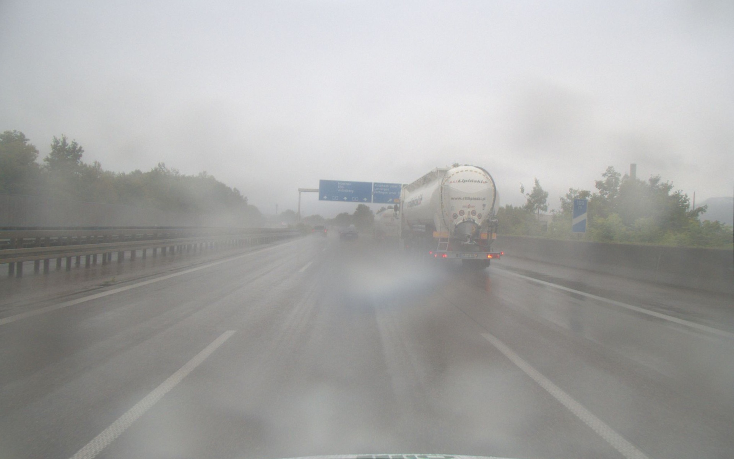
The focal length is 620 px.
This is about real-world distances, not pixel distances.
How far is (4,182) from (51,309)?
2.48m

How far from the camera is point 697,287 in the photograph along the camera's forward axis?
1730 centimetres

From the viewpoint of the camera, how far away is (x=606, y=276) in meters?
28.2

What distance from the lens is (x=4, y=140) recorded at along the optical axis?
11460 millimetres

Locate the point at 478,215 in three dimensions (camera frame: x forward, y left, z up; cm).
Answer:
(2101, -359, 34)

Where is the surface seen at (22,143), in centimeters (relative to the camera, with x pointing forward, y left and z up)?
(1157, 657, 146)

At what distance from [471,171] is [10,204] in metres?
14.1

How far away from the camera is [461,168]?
69.5 ft

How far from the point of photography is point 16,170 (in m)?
11.5

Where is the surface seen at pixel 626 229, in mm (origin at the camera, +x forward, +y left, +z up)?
(30175, -12393, -179)

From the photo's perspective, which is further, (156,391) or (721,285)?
(721,285)

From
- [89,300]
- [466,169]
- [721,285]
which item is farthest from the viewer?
[466,169]

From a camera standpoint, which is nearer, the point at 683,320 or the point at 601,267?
the point at 683,320

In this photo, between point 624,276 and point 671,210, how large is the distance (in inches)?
473

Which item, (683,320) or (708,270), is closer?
(683,320)

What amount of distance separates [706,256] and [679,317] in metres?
7.27

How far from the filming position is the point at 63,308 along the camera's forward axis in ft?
37.4

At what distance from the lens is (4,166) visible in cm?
1141

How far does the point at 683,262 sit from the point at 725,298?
137 inches

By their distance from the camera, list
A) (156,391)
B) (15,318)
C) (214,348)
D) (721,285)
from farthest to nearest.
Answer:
(721,285)
(15,318)
(214,348)
(156,391)

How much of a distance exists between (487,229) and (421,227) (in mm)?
5200

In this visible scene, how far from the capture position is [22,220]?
11697 millimetres

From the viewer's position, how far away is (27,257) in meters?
15.1
